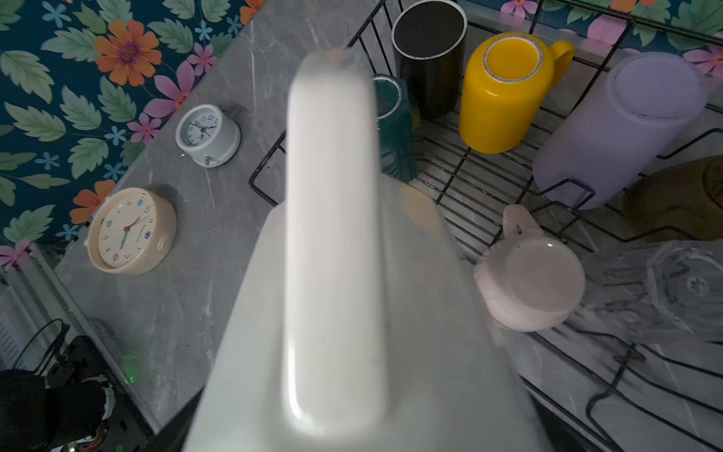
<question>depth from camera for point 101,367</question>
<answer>Close to 41.4 centimetres.</answer>
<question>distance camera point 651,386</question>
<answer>Close to 28.9 centimetres.</answer>
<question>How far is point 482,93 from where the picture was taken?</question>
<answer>Somewhere near 27.6 centimetres.</answer>
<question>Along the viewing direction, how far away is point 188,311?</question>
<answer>41.7 centimetres or so.</answer>
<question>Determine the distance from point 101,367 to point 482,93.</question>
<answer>Looks like 58.8 centimetres.</answer>
